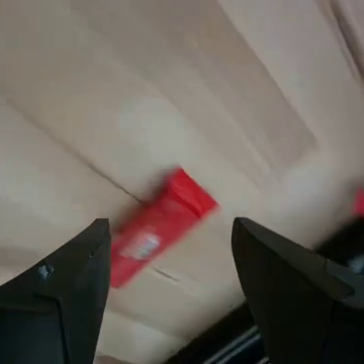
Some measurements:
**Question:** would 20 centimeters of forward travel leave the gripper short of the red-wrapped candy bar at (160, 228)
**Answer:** no

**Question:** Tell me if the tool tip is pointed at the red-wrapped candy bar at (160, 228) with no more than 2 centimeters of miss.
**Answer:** no

